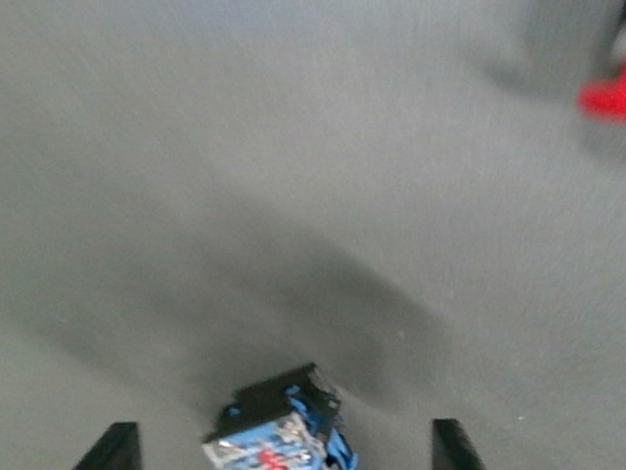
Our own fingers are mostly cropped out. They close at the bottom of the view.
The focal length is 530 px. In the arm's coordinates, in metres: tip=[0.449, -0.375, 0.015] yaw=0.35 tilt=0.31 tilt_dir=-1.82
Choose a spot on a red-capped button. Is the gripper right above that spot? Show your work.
Red-capped button: pixel (279, 454)
Going straight down, the gripper lands at: (288, 458)
Offset right in the image ≈ 0.000 m
Offset up in the image ≈ 0.009 m
Image right, in the arm's axes = (cos(yaw), sin(yaw)) = (cos(0.35), sin(0.35)) = (0.939, 0.343)
Image up, in the arm's axes = (-sin(yaw), cos(yaw)) = (-0.343, 0.939)
Move = offset right * image right + offset up * image up = 0.000 * (0.939, 0.343) + 0.009 * (-0.343, 0.939) = (-0.003, 0.008) m
New position = tip + move = (0.449, -0.375) + (-0.003, 0.008) = (0.446, -0.367) m
Distance to move = sqrt((-0.003)^2 + 0.008^2) = 0.009 m
Lined up (within 0.02 m)? 0.009 < 0.02, so yes
